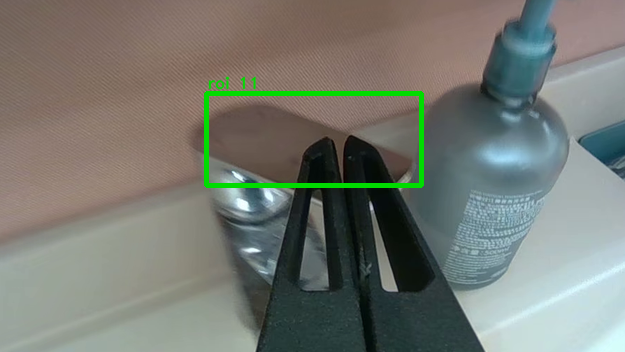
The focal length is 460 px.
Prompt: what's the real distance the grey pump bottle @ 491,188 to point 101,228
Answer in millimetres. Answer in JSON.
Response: {"estimate_mm": 240}

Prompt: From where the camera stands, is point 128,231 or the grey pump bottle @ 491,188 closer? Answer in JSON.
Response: {"estimate": "grey pump bottle @ 491,188"}

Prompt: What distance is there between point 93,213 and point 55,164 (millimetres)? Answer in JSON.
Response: {"estimate_mm": 47}

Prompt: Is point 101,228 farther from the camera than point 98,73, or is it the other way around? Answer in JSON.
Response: {"estimate": "point 101,228"}

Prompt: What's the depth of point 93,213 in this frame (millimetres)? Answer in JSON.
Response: {"estimate_mm": 298}

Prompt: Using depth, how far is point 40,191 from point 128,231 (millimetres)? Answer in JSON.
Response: {"estimate_mm": 61}

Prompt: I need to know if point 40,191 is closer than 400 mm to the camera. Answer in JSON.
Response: {"estimate": true}

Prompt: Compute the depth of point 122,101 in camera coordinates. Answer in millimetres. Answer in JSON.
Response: {"estimate_mm": 257}

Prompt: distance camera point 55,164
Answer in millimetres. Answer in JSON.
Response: {"estimate_mm": 265}

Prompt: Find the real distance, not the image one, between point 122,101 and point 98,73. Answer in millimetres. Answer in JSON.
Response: {"estimate_mm": 22}

